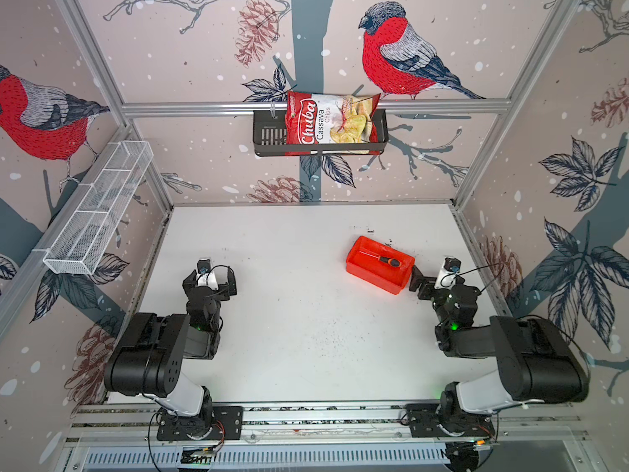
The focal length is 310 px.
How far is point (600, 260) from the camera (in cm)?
67.8
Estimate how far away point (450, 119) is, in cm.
100.0
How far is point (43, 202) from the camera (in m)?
0.695
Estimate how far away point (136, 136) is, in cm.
101.1
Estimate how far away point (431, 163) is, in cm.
114.3
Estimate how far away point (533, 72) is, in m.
0.852
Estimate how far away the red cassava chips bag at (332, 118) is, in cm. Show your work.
Edge pixels: (332, 94), (332, 143)
True size ≈ 13.4 cm
Size in pixels = 143 - 94 = 49 px
Depth = focal length × true size / size in pixels = 310 × 13.4 / 49 = 84.8 cm
